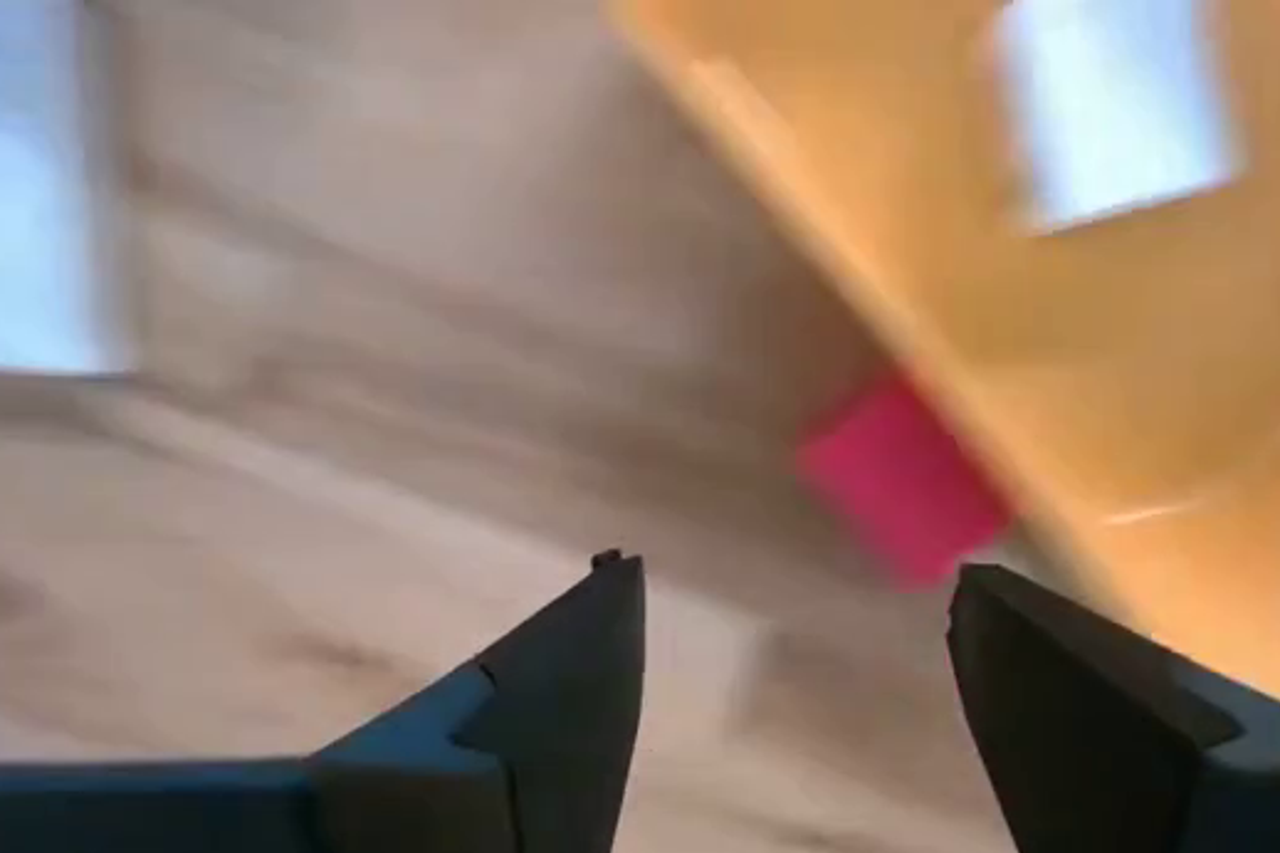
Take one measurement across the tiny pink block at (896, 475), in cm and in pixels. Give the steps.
Real size ≈ 4.4 cm
Edges: (840, 412), (967, 554)
Size in the image = sqrt((967 - 840)^2 + (554 - 412)^2) = 191 px
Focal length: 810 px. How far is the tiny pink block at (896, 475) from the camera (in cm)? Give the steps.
Distance from the camera = focal length * real size / size in the image = 810 * 4.4 / 191 = 18.7 cm
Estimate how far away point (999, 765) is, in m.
0.090
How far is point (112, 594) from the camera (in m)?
0.201
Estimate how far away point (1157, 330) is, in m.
0.185
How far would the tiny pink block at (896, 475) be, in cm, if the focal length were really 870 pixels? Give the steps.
Distance from the camera = focal length * real size / size in the image = 870 * 4.4 / 191 = 20.0 cm
